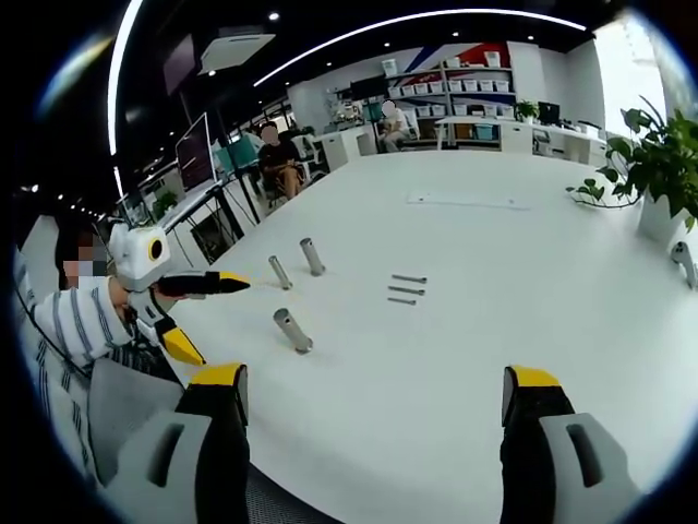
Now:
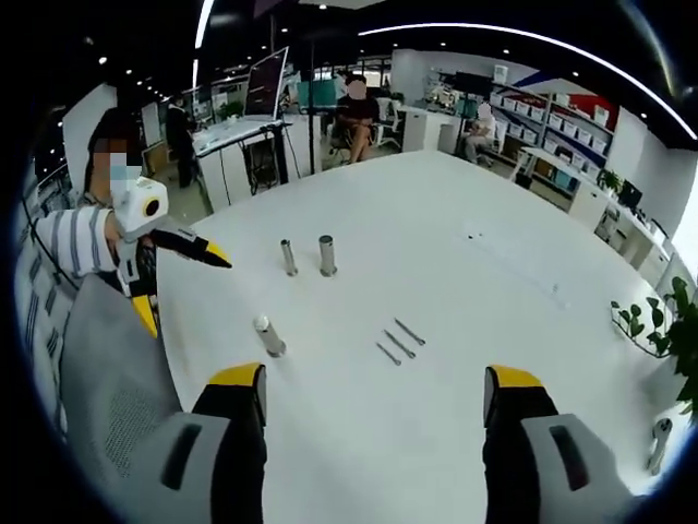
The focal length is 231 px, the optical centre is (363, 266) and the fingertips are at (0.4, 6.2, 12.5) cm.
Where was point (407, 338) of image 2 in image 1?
[410, 283]
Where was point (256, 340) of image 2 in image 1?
[283, 340]
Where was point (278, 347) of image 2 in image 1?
[305, 343]
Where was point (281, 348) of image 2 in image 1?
[309, 344]
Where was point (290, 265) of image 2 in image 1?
[284, 280]
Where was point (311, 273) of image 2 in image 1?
[304, 279]
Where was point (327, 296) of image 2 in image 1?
[327, 287]
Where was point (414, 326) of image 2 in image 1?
[411, 273]
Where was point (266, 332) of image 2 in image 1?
[289, 323]
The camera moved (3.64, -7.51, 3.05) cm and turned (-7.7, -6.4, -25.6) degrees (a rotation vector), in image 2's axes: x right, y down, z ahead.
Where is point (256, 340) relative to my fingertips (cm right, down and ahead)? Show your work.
Match in image 1: (283, 340)
Lens distortion: too large to triangulate
Depth ≈ 26.5 cm
Right of the camera ≈ -13.9 cm
Down from the camera ≈ 9.5 cm
From the fingertips = (right, down, depth) - fingertips = (-13.9, 9.5, 26.5) - (0.4, 6.2, 12.5) = (-14.3, 3.3, 14.0) cm
Between the fingers? no
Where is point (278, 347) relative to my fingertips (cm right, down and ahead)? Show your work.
Match in image 1: (305, 343)
Lens distortion: too large to triangulate
Depth ≈ 24.6 cm
Right of the camera ≈ -10.0 cm
Down from the camera ≈ 9.5 cm
From the fingertips = (right, down, depth) - fingertips = (-10.0, 9.5, 24.6) - (0.4, 6.2, 12.5) = (-10.4, 3.3, 12.1) cm
Between the fingers? no
